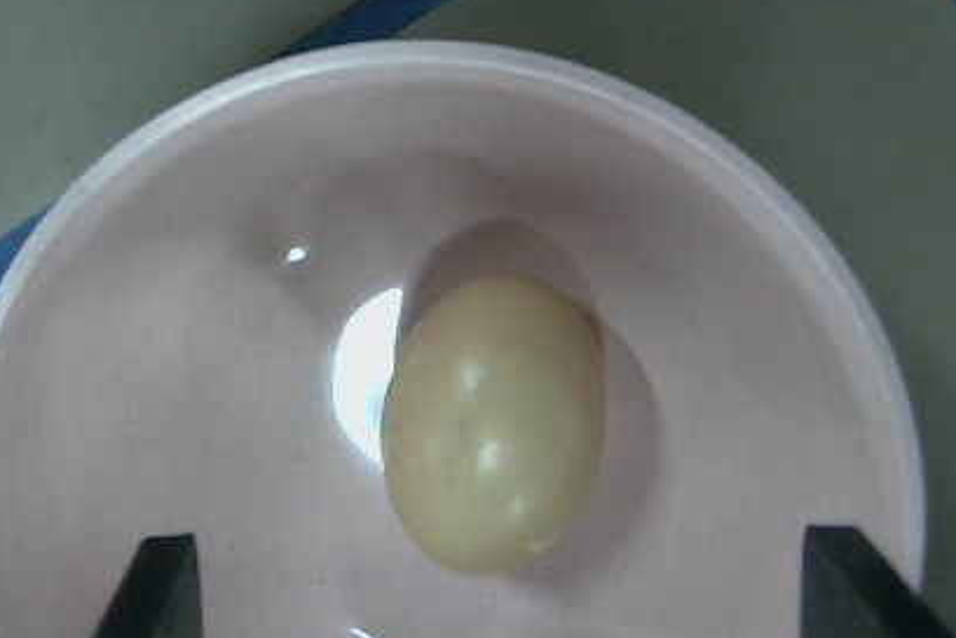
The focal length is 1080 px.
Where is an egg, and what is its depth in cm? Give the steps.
Position in the image: (493, 409)
Edge pixels: (494, 277), (494, 571)
Span in pixels = 571 - 277 = 294 px
Actual span: about 5.3 cm
Distance = focal length * actual span / span in pixels = 1080 * 5.3 / 294 = 19.5 cm
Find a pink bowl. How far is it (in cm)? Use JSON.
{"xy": [181, 357], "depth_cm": 21.1}
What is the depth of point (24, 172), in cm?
23.1
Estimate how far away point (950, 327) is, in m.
0.227
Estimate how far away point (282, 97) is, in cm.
16.4
